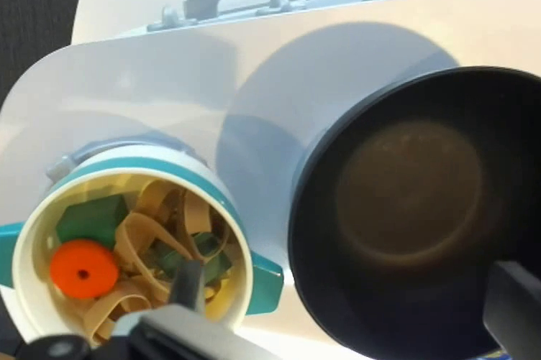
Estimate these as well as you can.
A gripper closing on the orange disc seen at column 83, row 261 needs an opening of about 0.038 meters.
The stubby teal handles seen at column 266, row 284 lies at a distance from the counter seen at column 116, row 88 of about 0.148 meters.
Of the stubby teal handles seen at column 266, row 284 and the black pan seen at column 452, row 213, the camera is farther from the black pan.
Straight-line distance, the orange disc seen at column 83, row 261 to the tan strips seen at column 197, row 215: 0.069 meters.
